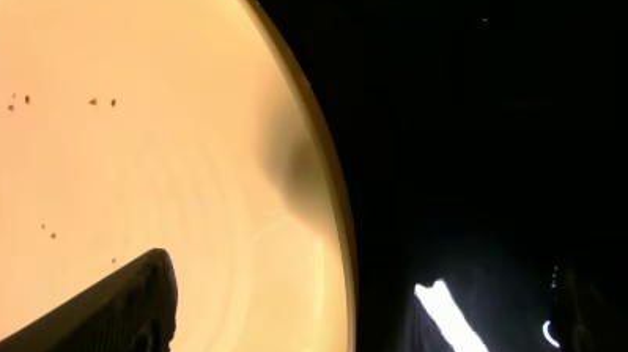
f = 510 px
Q1. need to line up on the plate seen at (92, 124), how much each way
(Unit: cm) No need to be exact.
A1. Shift 7 cm to the left and 1 cm up.

Q2. Is the gripper going to be short of the plate even after moving 6.7 cm in the direction it points? Answer yes or no.
A2. No

